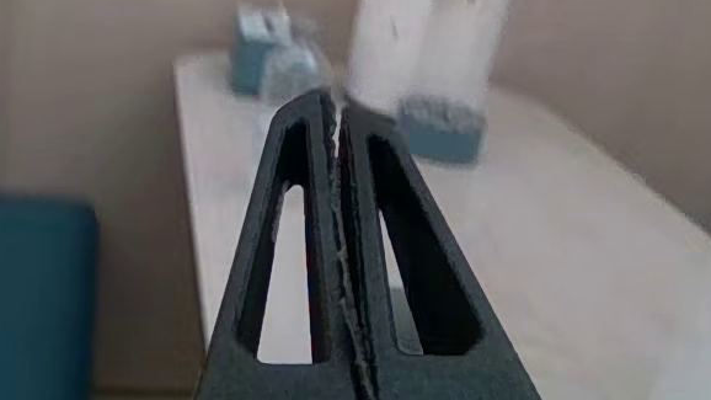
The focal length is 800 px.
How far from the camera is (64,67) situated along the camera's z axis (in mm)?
1260

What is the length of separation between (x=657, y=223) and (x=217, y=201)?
1.821ft

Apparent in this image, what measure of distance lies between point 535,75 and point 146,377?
963 mm

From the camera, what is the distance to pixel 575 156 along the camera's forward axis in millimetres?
1192

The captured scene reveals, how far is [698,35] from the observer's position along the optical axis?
5.172 ft

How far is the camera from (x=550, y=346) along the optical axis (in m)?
0.726

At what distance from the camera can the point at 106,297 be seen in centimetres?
149.3

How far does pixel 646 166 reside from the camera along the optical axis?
1.700 m

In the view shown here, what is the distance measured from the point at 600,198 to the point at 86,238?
775 mm

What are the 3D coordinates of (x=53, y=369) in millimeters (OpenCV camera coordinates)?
(-370, 208, 946)

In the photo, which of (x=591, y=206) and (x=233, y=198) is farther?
(x=591, y=206)

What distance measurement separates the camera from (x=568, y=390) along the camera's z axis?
671 millimetres

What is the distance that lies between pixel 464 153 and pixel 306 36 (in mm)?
286

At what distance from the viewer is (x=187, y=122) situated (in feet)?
3.244

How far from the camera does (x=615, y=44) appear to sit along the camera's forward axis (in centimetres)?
153.0

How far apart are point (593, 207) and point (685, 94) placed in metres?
0.729

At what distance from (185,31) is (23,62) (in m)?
0.269

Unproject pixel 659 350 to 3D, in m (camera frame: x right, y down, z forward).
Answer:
(0.270, 0.134, 0.764)

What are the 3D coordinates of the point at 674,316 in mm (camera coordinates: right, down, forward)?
(305, 112, 824)
